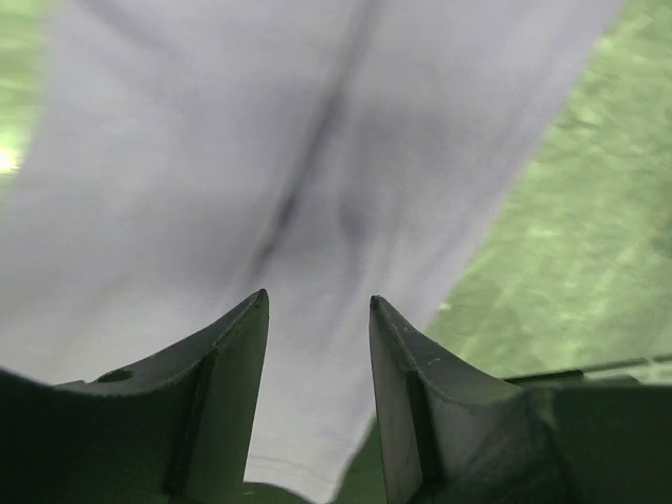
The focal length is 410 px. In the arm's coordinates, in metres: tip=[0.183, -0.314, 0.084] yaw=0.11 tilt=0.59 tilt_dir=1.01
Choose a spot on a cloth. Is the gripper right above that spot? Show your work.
Cloth: at (322, 152)
Where the gripper would land: (269, 232)
Gap right in the picture: about 0.029 m
Gap up in the picture: about 0.039 m
Picture right, in the arm's axes = (cos(yaw), sin(yaw)) = (cos(0.11), sin(0.11)) = (0.994, 0.110)
Picture up, in the arm's axes = (-sin(yaw), cos(yaw)) = (-0.110, 0.994)
Move = gap right * picture right + gap up * picture up = 0.029 * (0.994, 0.110) + 0.039 * (-0.110, 0.994) = (0.025, 0.042) m
Target = tip + move = (0.183, -0.314) + (0.025, 0.042) = (0.208, -0.272) m
Length of the move = sqrt(0.025^2 + 0.042^2) = 0.049 m
Lined up (within 0.02 m)? 0.049 >= 0.02, so no
